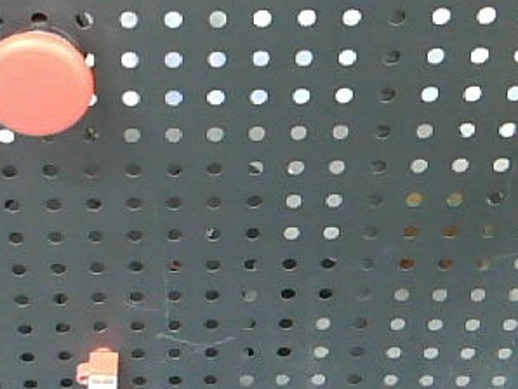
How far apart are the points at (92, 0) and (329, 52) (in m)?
0.086
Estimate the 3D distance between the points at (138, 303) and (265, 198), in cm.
7.3
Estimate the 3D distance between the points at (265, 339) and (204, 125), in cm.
10.9
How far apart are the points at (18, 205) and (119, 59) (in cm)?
7.5
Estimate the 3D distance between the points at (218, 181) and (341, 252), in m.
0.062
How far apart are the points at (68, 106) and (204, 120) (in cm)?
5.6
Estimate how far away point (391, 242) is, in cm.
34.8
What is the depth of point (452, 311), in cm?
36.4
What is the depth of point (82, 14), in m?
0.300
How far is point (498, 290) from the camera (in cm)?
36.0
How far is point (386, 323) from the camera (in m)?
0.367
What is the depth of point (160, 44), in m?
0.306
